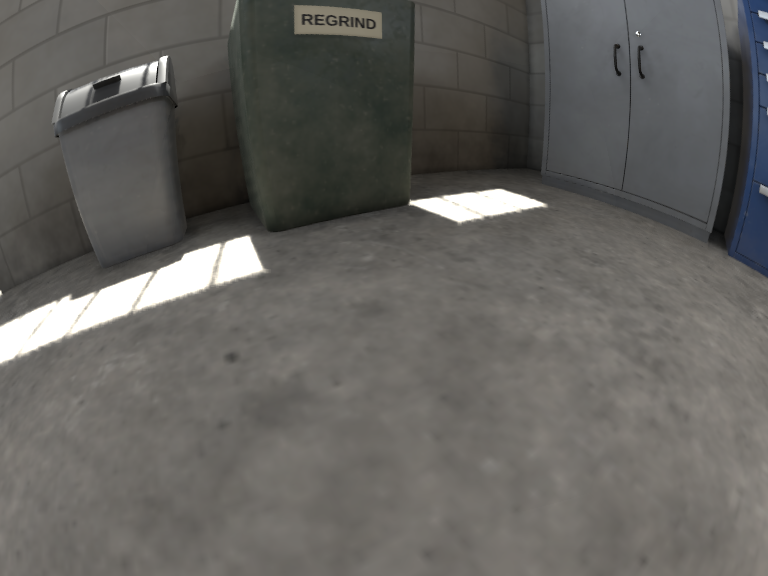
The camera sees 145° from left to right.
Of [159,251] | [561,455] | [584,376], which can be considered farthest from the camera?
[159,251]

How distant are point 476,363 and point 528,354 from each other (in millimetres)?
58

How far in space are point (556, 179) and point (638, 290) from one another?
892mm

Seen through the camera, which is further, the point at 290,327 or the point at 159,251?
the point at 159,251

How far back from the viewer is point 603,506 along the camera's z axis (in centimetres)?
13.0

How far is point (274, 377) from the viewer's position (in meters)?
0.263

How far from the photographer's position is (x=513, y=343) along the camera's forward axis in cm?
29.1

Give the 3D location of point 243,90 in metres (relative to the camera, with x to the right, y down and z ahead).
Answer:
(-0.284, -0.400, 0.477)

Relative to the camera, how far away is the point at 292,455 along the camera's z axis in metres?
0.192

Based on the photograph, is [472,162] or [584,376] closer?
[584,376]

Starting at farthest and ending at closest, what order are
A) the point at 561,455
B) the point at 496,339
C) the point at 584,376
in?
the point at 496,339
the point at 584,376
the point at 561,455

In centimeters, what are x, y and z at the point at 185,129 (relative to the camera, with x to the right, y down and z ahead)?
(-63.2, -50.5, 72.8)

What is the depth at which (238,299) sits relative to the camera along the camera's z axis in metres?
0.388

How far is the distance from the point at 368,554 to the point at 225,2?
1.279 metres

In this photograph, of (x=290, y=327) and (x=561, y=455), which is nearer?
(x=561, y=455)

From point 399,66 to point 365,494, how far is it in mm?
767

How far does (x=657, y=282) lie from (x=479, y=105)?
4.078 ft

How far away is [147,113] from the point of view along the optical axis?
1.462 ft

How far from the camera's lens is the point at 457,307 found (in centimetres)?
35.4

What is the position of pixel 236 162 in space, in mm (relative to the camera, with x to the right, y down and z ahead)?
(-492, -418, 869)

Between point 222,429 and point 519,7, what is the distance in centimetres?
212.7

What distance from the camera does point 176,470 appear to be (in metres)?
0.166

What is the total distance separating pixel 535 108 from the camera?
1393 millimetres
